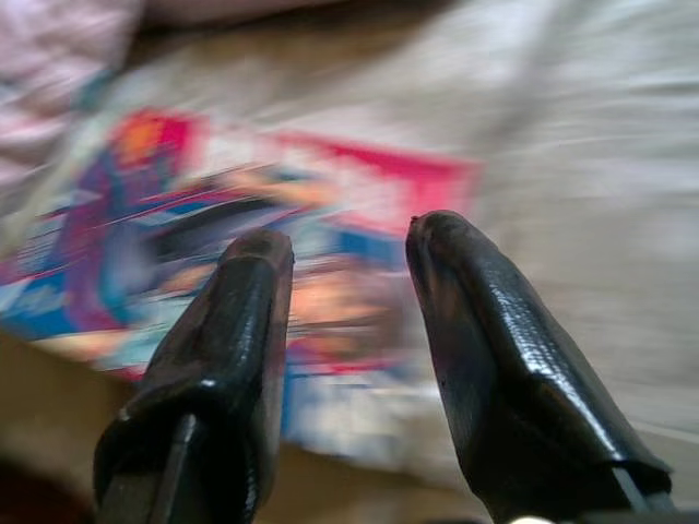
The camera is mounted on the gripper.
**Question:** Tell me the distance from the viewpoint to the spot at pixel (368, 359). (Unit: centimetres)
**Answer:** 17.1 cm

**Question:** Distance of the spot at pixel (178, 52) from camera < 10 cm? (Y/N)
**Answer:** N

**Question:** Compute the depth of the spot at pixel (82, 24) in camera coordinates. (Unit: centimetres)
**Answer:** 27.8 cm

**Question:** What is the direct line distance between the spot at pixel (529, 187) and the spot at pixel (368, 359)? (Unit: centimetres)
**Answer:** 12.9 cm

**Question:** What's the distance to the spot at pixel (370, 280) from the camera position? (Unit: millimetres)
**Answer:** 191 mm

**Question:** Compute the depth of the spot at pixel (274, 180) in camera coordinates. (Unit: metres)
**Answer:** 0.230 m

